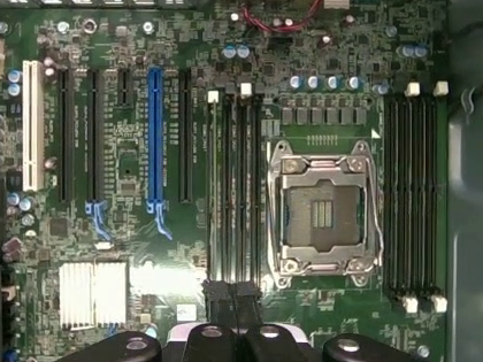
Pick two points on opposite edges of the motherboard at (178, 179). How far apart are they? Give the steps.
Physical size ~ 30.8 cm
Endpoints: (7, 183), (445, 174)
Size in the image = sqrt((445 - 7)**2 + (183 - 174)**2) = 438 px
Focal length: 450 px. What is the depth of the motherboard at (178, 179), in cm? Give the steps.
Distance from the camera = focal length * physical size / size in the image = 450 * 30.8 / 438 = 31.6 cm
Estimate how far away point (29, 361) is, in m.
0.31
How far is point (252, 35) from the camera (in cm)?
31.9
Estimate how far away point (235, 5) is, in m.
0.32
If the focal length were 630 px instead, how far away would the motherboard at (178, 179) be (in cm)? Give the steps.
Distance from the camera = focal length * physical size / size in the image = 630 * 30.8 / 438 = 44.3 cm
